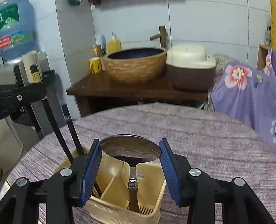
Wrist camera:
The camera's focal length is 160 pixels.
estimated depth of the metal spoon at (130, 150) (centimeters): 12.1
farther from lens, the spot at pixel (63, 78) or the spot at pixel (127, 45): spot at pixel (127, 45)
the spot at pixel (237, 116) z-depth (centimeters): 59.9
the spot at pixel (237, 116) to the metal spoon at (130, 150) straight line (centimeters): 65.8
